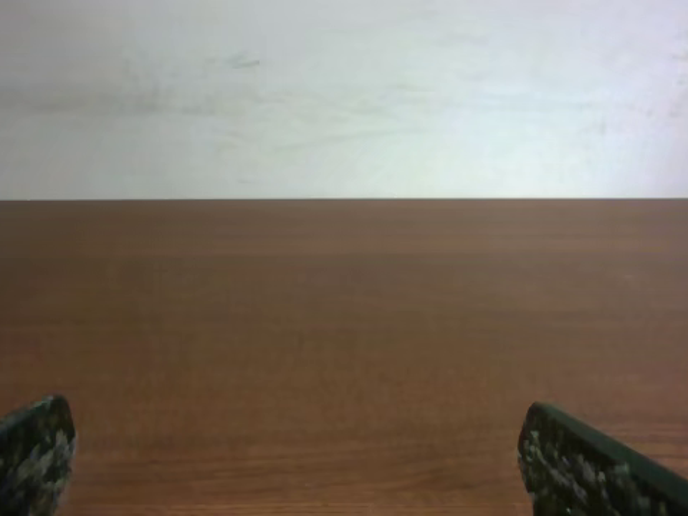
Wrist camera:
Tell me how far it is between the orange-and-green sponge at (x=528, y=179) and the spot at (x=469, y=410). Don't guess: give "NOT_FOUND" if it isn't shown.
NOT_FOUND
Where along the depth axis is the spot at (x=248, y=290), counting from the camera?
Around 0.435 meters.
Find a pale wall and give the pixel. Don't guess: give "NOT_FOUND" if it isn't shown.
(x=306, y=86)
